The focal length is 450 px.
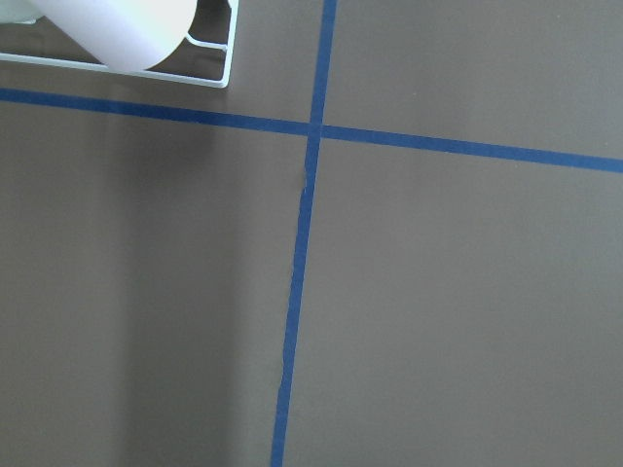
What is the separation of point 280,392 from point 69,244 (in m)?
0.202

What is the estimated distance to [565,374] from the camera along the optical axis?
14.13 inches

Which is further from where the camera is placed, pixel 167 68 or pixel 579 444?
pixel 579 444

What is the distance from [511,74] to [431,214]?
0.123m

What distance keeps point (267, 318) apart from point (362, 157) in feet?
0.481

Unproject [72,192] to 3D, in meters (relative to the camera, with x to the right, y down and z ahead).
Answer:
(-0.185, -0.031, 0.347)

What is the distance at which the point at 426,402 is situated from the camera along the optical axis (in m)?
0.359

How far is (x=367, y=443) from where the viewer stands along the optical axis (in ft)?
1.184

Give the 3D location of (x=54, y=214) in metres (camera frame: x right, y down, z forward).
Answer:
(-0.200, -0.014, 0.348)

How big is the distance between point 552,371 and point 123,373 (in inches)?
13.44

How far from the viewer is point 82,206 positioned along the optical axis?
1.141 feet

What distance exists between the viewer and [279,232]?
13.79 inches

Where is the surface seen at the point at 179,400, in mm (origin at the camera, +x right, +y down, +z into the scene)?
(-106, 134, 358)

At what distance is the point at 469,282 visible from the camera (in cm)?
35.4

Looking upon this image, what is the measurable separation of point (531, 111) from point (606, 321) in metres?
0.177

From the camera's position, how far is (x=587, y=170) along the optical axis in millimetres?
349

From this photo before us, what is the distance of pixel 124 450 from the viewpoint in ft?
1.180

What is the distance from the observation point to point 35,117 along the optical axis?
0.343 metres

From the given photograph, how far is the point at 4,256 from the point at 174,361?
156 millimetres
